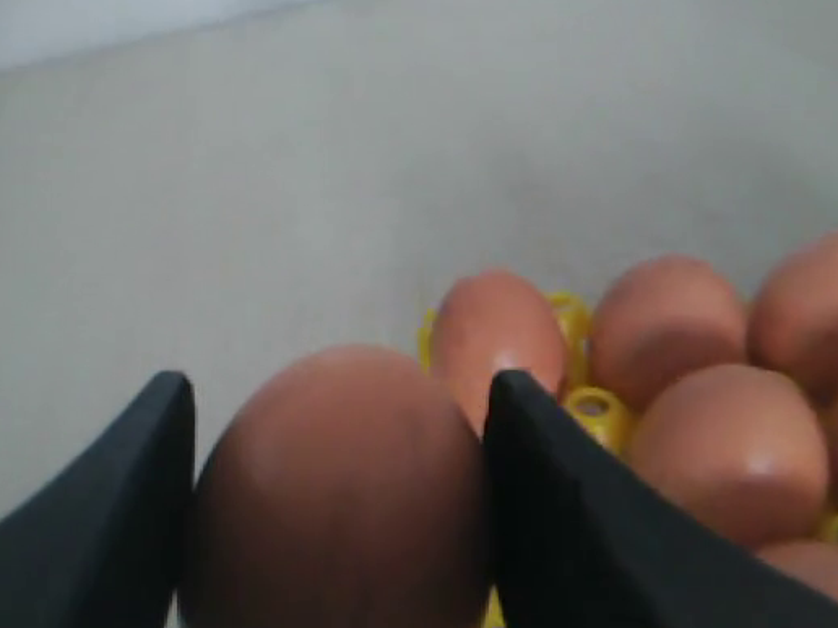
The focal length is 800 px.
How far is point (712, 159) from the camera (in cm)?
42.5
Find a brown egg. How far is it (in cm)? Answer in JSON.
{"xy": [340, 513], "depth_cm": 9.3}
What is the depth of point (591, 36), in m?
0.59
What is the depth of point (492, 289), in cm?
24.8
